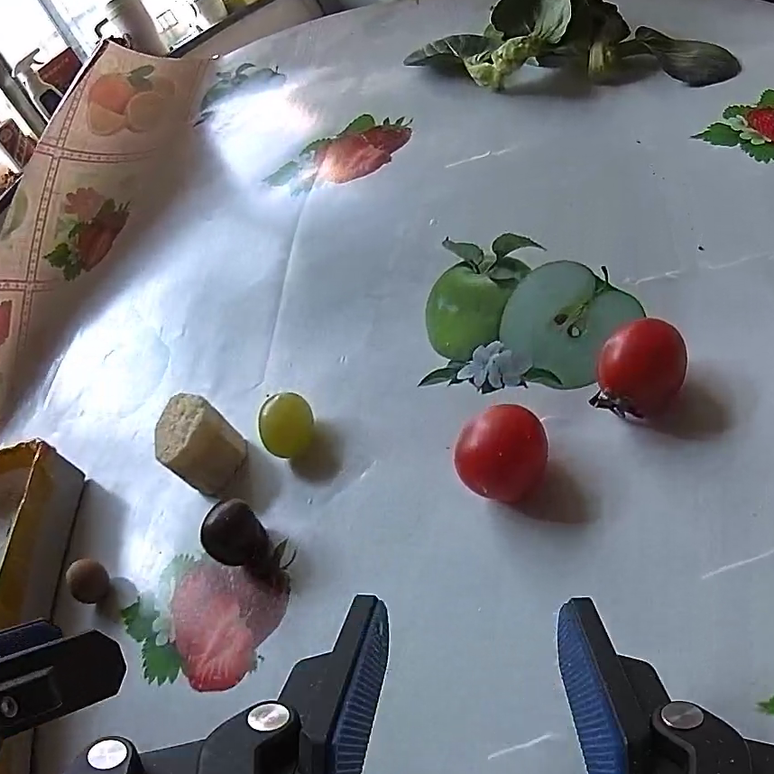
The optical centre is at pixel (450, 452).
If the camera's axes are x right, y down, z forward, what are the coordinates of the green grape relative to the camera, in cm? -7.3, -1.8, 21.2
